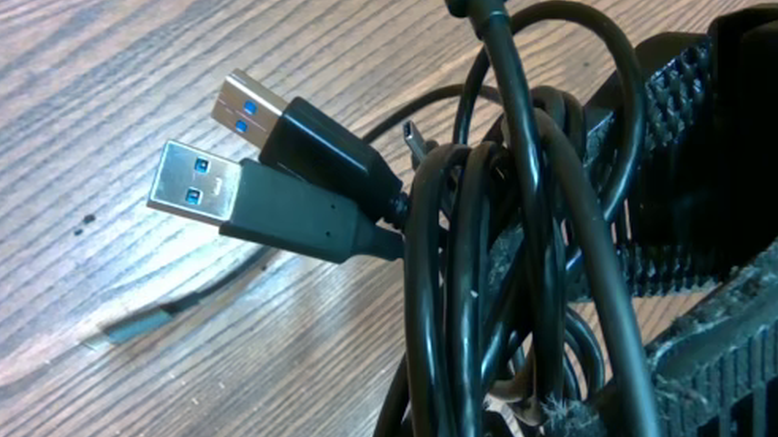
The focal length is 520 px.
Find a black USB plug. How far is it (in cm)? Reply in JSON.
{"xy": [308, 146], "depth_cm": 9.7}
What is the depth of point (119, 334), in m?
0.231
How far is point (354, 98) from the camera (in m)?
0.301
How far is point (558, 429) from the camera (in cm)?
6.6
